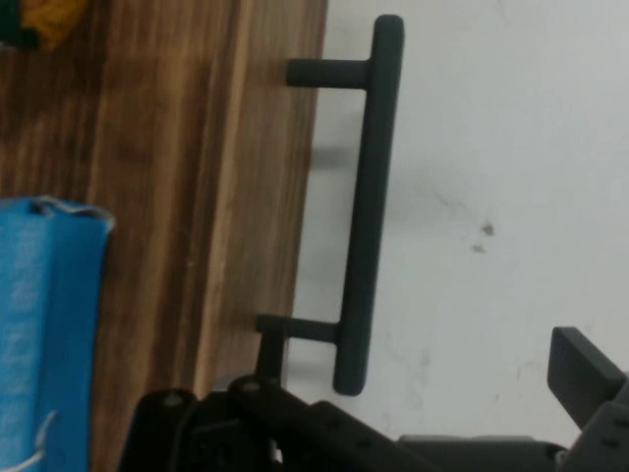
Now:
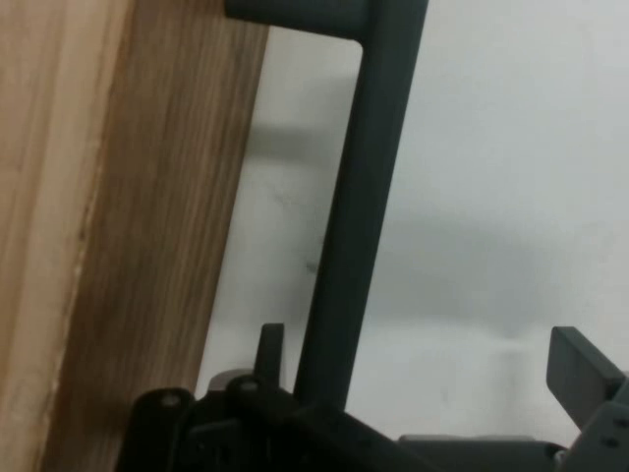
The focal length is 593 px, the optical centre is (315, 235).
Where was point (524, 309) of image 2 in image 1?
out of view
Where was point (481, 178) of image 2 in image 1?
[597, 170]
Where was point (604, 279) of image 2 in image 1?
out of view
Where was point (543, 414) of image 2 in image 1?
out of view
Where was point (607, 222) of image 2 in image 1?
out of view
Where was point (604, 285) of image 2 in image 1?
out of view
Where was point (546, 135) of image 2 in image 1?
out of view
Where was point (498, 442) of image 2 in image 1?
on the gripper
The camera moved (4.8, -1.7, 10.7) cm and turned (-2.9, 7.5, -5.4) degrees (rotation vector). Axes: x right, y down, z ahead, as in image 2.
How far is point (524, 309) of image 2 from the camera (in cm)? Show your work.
Same point in image 1: out of view, so can't triangulate
Depth ≈ 22.4 cm
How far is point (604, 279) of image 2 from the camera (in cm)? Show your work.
Same point in image 1: out of view, so can't triangulate
Depth ≈ 22.1 cm
